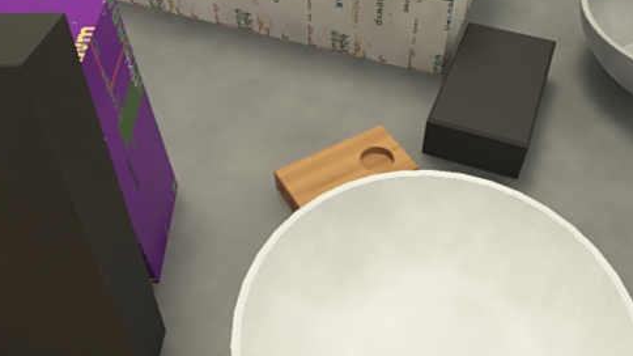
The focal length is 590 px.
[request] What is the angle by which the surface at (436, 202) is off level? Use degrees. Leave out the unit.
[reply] 51
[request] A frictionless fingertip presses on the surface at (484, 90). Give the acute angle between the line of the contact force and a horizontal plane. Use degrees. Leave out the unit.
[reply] 90
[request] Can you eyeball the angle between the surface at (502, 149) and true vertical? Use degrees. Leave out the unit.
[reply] 0
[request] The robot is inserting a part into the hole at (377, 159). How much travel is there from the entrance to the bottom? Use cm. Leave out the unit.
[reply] 0.5
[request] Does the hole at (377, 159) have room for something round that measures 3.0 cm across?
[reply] Nope.
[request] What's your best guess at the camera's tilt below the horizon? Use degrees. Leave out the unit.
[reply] 49
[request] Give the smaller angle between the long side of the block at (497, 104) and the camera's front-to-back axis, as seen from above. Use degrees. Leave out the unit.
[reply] 25
